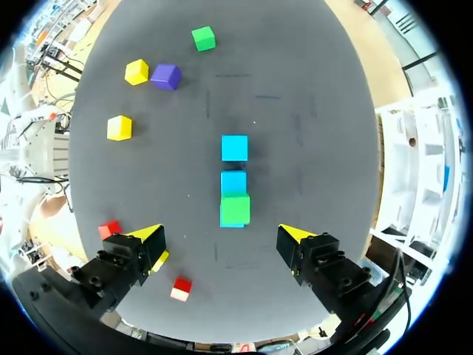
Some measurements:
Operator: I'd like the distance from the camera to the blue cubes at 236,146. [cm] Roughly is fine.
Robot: 18 cm or so.
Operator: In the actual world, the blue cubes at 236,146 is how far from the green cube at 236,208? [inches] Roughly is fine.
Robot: Somewhere around 3 in.
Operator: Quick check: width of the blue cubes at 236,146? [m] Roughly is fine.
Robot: Best guess: 0.03 m.
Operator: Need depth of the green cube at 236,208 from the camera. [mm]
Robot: Maybe 155 mm.
